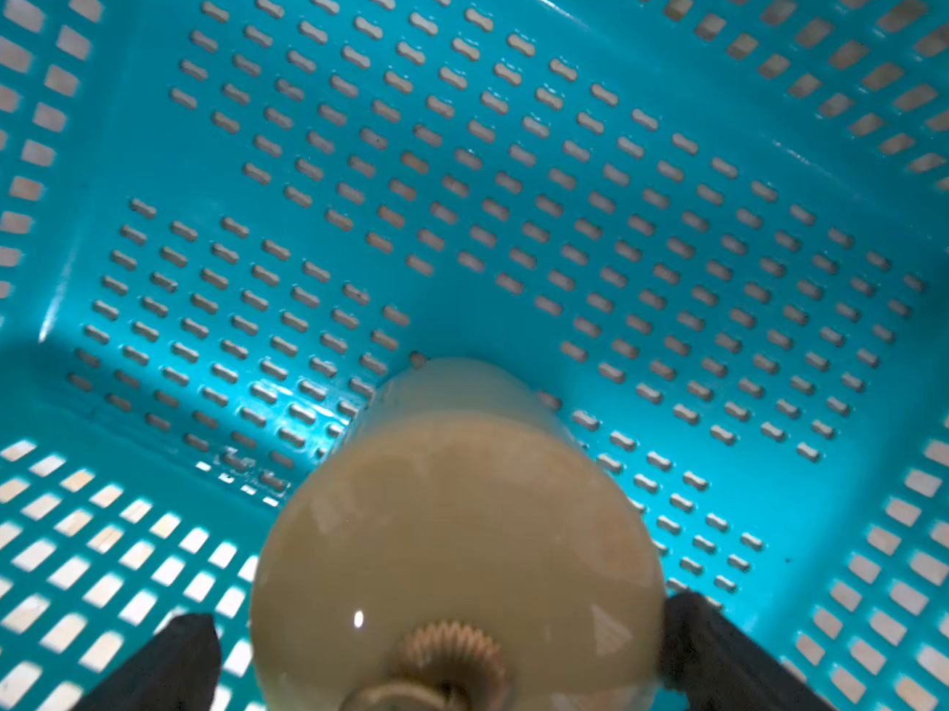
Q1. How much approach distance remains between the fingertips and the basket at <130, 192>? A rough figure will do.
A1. roughly 4 inches

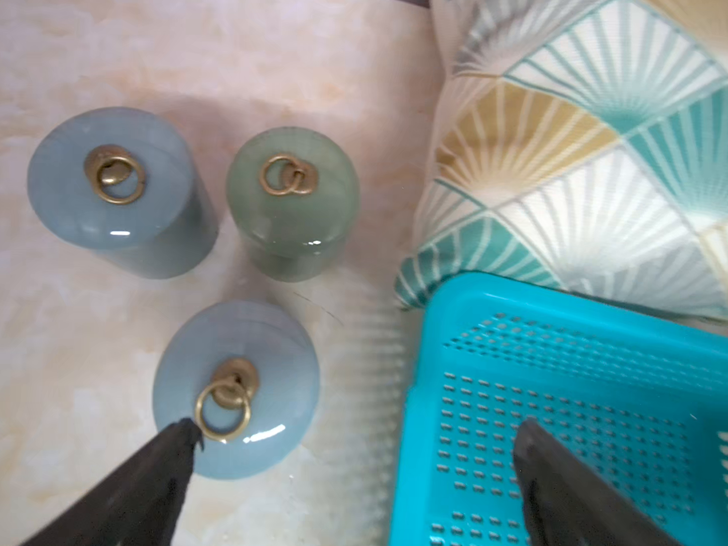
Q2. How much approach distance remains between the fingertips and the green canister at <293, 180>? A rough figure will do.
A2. roughly 5 inches

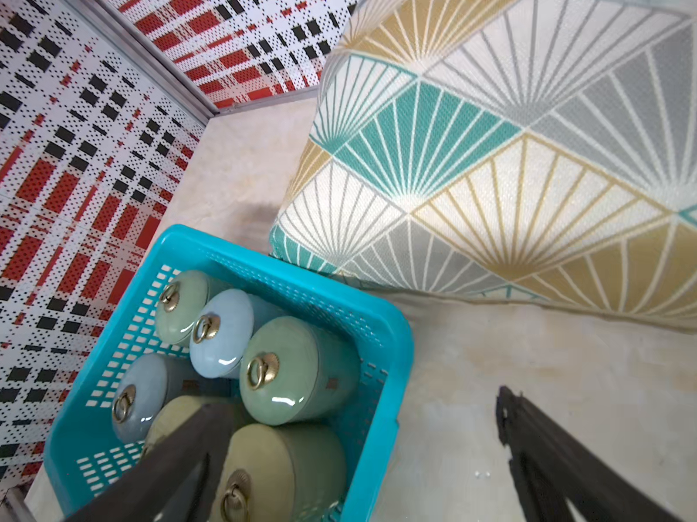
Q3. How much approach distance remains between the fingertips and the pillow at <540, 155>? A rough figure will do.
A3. roughly 4 inches

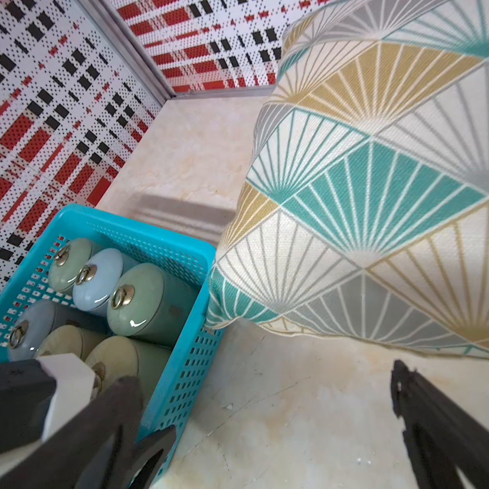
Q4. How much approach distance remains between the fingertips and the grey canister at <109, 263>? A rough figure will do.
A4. roughly 9 inches

